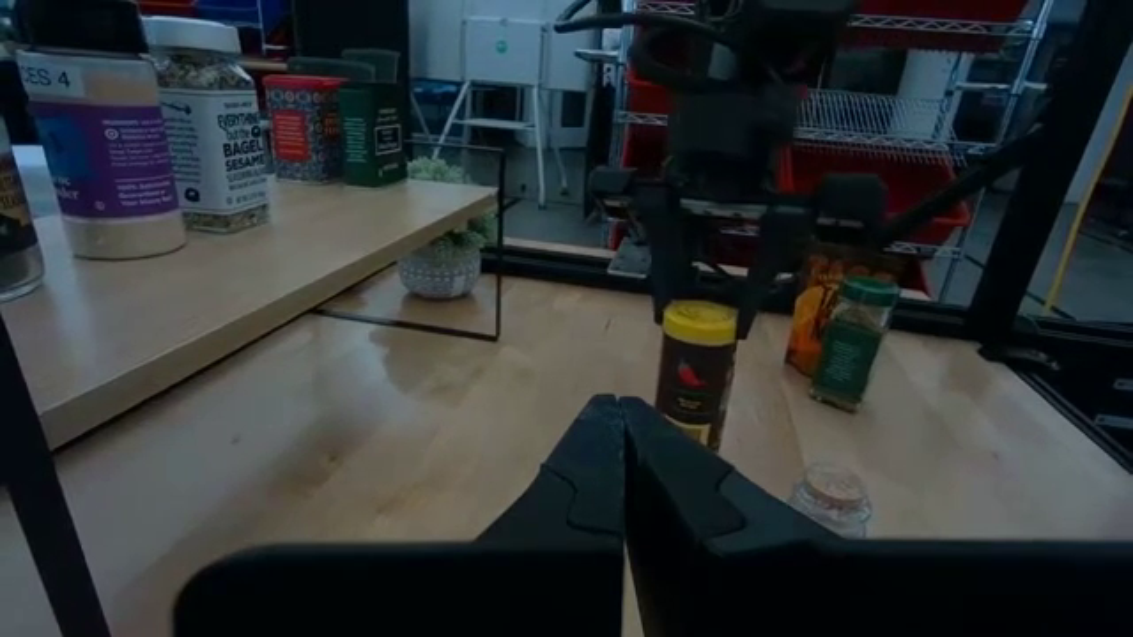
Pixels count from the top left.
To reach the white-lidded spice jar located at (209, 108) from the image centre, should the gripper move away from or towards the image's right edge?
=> away from
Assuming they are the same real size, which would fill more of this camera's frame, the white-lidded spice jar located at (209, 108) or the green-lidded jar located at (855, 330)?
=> the white-lidded spice jar
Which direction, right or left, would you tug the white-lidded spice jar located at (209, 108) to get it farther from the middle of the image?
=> left
